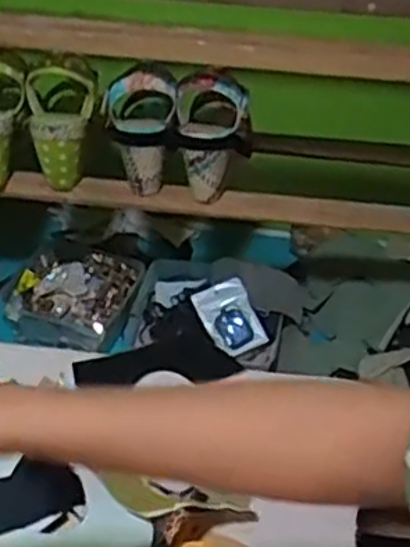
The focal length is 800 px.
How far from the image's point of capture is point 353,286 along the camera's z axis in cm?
114.0

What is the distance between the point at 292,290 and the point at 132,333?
23.4 cm

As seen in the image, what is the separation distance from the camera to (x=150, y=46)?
2.736 ft

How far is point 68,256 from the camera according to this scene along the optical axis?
1213 mm

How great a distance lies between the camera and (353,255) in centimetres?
122.6

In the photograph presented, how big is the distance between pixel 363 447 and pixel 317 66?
21.52 inches

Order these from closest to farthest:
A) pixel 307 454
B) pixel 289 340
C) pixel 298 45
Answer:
pixel 307 454 → pixel 298 45 → pixel 289 340

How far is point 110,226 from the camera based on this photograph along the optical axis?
129.7 centimetres

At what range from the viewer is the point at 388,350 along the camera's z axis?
111.5cm

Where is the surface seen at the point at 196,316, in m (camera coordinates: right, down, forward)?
(-0.011, 0.057, 1.058)

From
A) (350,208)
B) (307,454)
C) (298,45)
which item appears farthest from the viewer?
(350,208)

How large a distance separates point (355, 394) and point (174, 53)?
0.53m

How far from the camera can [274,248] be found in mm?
1275

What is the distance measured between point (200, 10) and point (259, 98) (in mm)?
123

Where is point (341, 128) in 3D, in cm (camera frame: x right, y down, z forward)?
(17.9, -18.8, 105.5)

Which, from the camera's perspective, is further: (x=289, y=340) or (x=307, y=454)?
(x=289, y=340)

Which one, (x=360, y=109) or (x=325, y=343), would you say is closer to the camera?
(x=360, y=109)

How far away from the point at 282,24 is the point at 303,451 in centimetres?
66.3

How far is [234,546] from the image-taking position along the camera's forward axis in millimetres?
703

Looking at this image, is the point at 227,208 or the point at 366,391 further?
the point at 227,208

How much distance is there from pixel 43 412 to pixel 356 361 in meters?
0.76

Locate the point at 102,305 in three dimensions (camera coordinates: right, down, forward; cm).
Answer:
(-13.8, 4.4, 109.1)

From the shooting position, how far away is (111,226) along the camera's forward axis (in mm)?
1296
